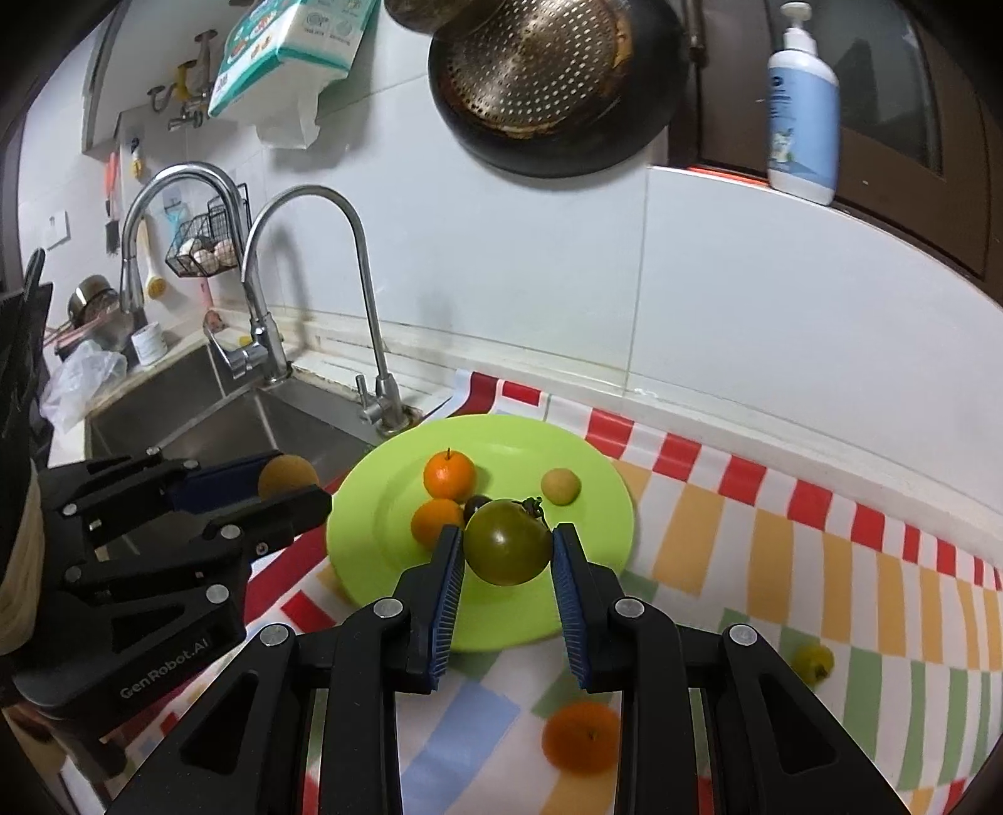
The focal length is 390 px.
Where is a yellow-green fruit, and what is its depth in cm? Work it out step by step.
Position in the image: (558, 485)
Endpoints: (547, 472), (574, 499)
Size in the image = √((574 − 547)² + (499 − 472)²) = 38 px
Real size ≈ 2.8 cm
Depth = focal length × real size ÷ size in the image = 390 × 2.8 ÷ 38 = 28.7 cm
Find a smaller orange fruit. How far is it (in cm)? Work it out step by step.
Position in the image: (437, 513)
Endpoints: (414, 536), (457, 504)
Size in the image = √((457 − 414)² + (536 − 504)²) = 54 px
Real size ≈ 3.6 cm
Depth = focal length × real size ÷ size in the image = 390 × 3.6 ÷ 54 = 26.0 cm
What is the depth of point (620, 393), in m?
0.343
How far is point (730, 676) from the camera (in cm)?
5.1
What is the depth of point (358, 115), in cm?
30.9
